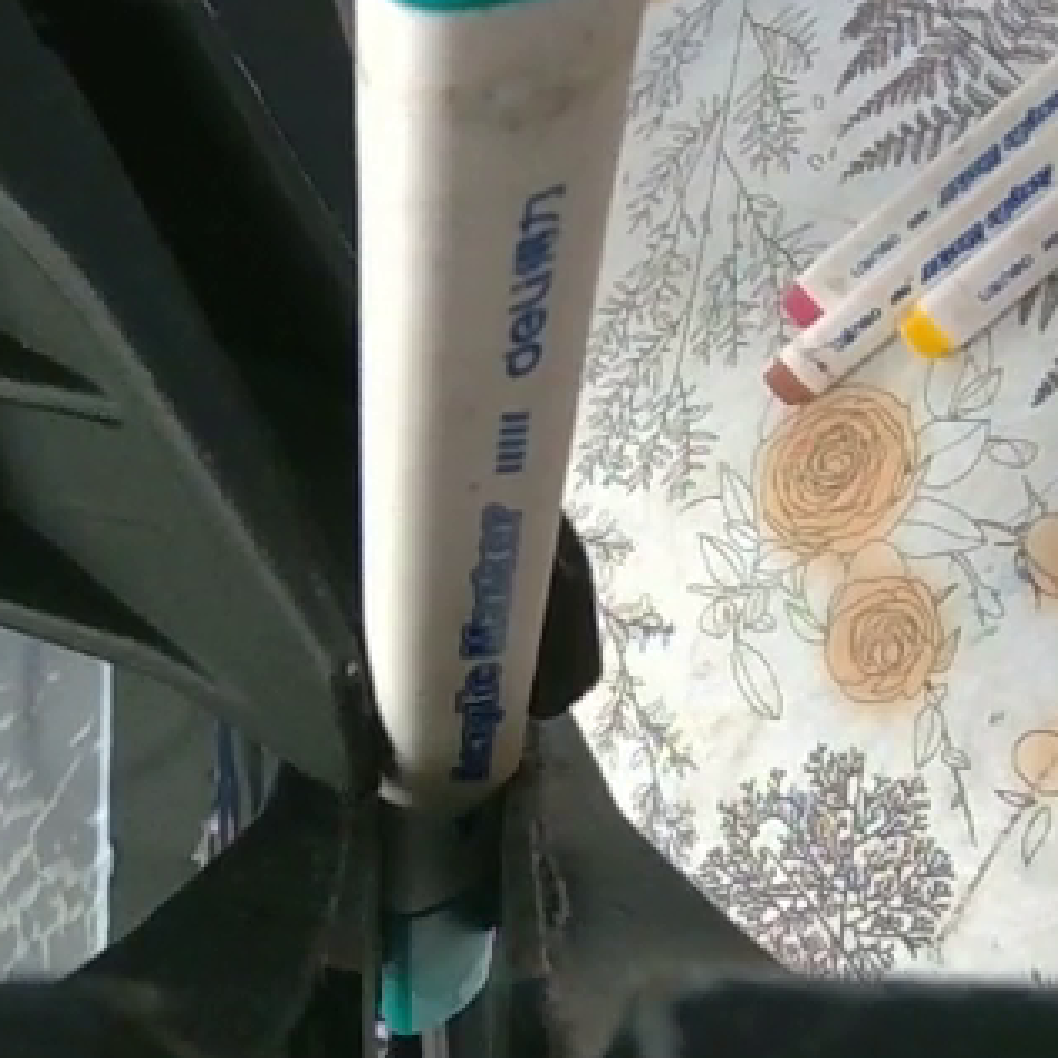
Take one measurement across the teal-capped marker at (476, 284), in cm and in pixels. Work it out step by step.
True size: about 1.2 cm
Opposite edges: (364, 281), (595, 289)
Size in the image = sqrt((595 - 364)^2 + (289 - 281)^2) = 231 px
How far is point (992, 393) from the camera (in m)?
0.291
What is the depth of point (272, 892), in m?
0.090
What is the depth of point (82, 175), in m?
0.108
